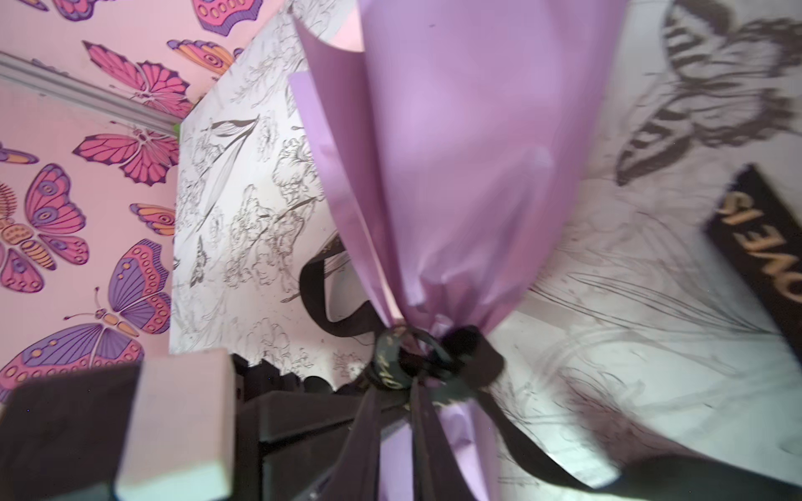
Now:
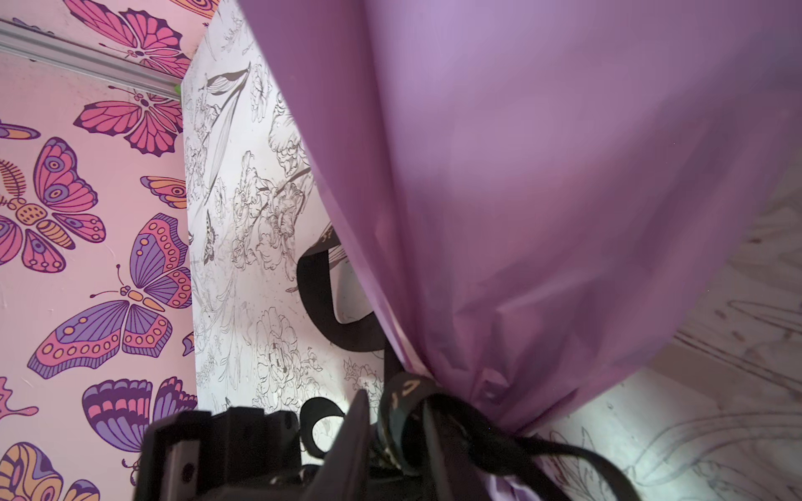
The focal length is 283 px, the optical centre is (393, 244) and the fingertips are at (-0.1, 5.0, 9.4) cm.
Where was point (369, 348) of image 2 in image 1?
[357, 336]
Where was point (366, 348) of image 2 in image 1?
[354, 336]
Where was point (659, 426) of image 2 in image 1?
[540, 352]
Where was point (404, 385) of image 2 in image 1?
[394, 331]
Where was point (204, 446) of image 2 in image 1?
[241, 381]
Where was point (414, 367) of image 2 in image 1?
[395, 321]
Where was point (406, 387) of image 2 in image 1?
[396, 332]
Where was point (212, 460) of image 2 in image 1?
[251, 391]
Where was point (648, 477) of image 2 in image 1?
[537, 387]
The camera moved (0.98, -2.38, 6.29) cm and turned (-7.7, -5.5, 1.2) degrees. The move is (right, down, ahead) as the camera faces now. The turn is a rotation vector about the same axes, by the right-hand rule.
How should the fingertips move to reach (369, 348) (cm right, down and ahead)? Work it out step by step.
In image 1: (357, 336)
Lens distortion: small
Without the rotation = (357, 336) rotated by (7.7, 5.5, -1.2) degrees = (387, 295)
Disparity in y = 295 - 348 = -53 px
Pixels from centre = 295 - 244 = 51 px
Depth = (focal length * move down - pixels from centre * move ahead) / disparity = (283 * (-2.38) - 51 * 6.29) / (-53) = (-673.54 - 320.79) / (-53) = -994.33 / (-53) = 18.8 cm
Right of the camera ≈ -1.6 cm
Down from the camera ≈ 6.5 cm
Offset = (right, down, depth) - fingertips = (-1.6, 6.5, 18.8) - (-0.1, 5.0, 9.4) = (-1.5, 1.5, 9.4) cm
If I closed now, would that point be between the fingertips? no
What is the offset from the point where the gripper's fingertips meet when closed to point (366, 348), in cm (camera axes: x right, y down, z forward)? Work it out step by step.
In image 1: (354, 336)
Lens distortion: small
Without the rotation = (354, 336) rotated by (7.7, 5.5, -1.2) degrees = (384, 295)
Disparity in y = 295 - 348 = -53 px
Pixels from centre = 295 - 244 = 51 px
Depth = (focal length * move down - pixels from centre * move ahead) / disparity = (283 * (-2.38) - 51 * 6.29) / (-53) = (-673.54 - 320.79) / (-53) = -994.33 / (-53) = 18.8 cm
Right of the camera ≈ -1.8 cm
Down from the camera ≈ 6.5 cm
Offset = (right, down, depth) - fingertips = (-1.8, 6.5, 18.8) - (-0.1, 5.0, 9.4) = (-1.7, 1.5, 9.4) cm
If I closed now, would that point be between the fingertips? no
